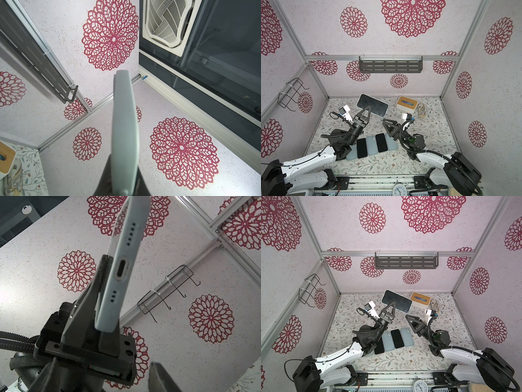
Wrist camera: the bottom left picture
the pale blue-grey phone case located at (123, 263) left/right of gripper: right
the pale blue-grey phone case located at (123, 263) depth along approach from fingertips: 2 cm
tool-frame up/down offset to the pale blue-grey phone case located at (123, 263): 5 cm up
